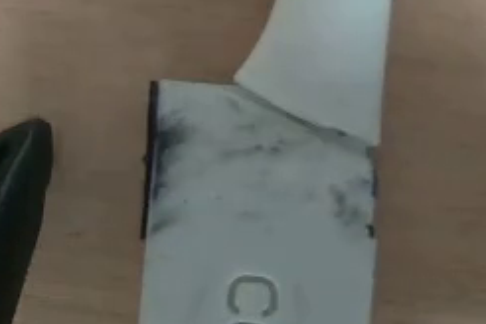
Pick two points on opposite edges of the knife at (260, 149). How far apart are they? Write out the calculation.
True span ≈ 4.5 cm
Edges: (149, 138), (375, 162)
Span in the image = √((375 − 149)² + (162 − 138)²) = 227 px
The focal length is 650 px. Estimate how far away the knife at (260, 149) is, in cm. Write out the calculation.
Depth = focal length × true span ÷ span in the image = 650 × 4.5 ÷ 227 = 12.9 cm
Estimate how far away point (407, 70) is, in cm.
15.4
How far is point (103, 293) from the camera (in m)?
0.148
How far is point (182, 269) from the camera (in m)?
0.126
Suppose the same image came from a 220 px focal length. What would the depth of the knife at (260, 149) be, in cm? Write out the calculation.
Depth = focal length × true span ÷ span in the image = 220 × 4.5 ÷ 227 = 4.4 cm
